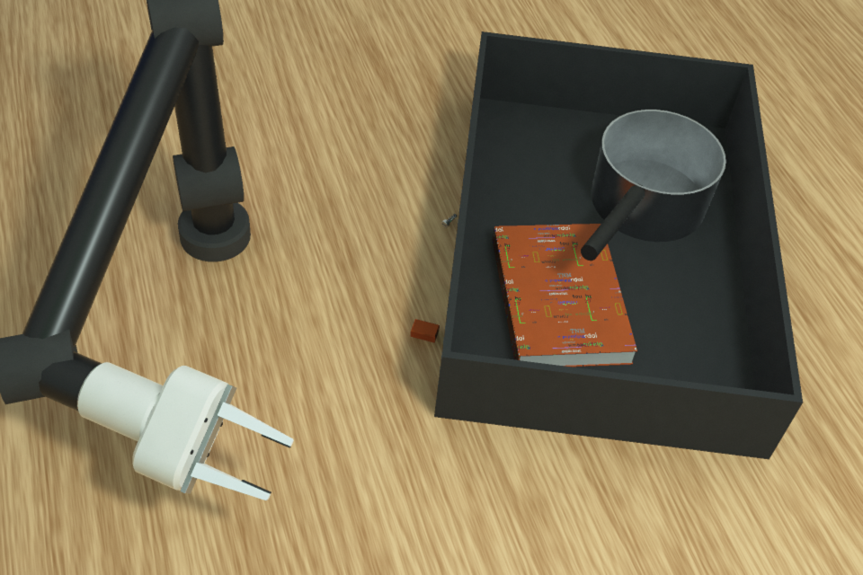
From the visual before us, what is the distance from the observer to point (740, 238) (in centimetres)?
148.6

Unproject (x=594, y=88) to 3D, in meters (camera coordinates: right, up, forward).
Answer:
(0.246, 0.301, 1.619)

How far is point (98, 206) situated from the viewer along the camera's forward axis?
3.775 ft

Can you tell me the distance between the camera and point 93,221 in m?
1.147

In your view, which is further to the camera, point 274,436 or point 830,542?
point 830,542

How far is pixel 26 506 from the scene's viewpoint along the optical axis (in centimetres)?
116.4

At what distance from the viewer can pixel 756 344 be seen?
4.425 ft

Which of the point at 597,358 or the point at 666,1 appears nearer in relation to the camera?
the point at 597,358

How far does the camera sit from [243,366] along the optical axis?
4.276ft

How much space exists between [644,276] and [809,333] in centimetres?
22.5

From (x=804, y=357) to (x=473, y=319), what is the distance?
427 millimetres

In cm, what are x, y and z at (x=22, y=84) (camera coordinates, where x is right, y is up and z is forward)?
(-61.3, 30.3, 160.6)

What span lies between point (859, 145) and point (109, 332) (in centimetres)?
114.0

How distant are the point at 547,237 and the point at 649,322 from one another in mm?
175

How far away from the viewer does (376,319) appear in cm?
136.4

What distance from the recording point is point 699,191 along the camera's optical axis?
1419 mm

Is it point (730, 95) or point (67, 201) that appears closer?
point (67, 201)

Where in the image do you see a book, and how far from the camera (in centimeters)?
(561, 297), 136.9 centimeters

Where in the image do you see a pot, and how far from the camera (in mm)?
(656, 165), 1579 mm
